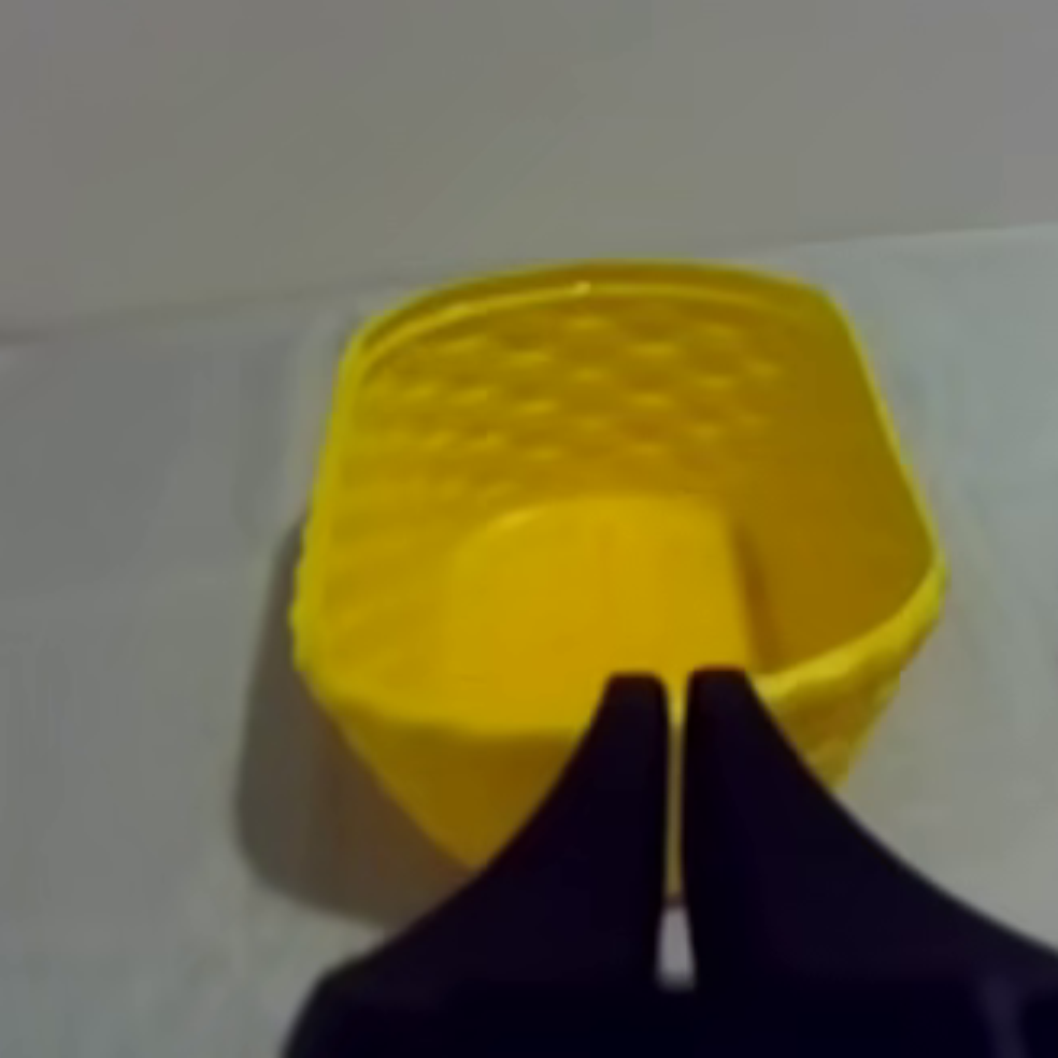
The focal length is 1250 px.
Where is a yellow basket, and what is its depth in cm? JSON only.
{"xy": [614, 501], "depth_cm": 54.8}
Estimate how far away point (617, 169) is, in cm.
68.8
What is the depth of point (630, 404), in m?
0.532
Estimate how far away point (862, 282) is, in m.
0.697
